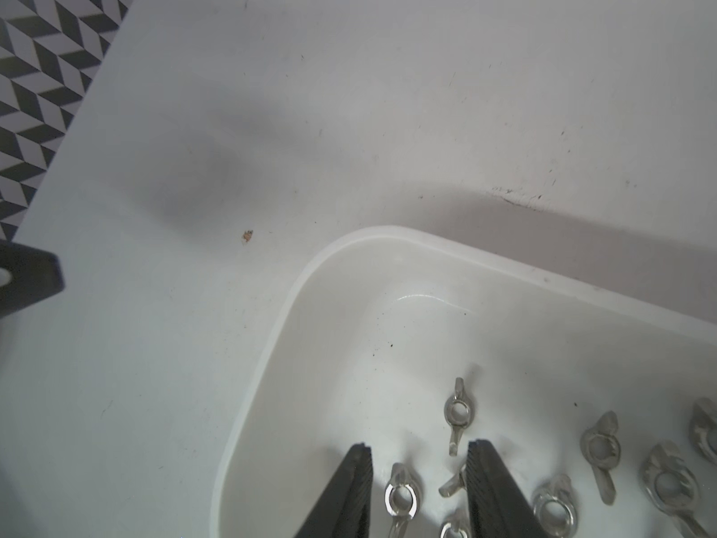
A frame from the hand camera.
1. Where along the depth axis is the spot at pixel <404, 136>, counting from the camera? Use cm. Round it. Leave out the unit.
21
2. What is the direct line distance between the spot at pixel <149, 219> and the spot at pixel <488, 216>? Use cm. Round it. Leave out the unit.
29
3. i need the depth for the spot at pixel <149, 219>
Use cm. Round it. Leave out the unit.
29
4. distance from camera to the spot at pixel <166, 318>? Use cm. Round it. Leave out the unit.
26
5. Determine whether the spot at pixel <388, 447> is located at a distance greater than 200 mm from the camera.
nope
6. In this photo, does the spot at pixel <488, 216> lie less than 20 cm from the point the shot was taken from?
yep
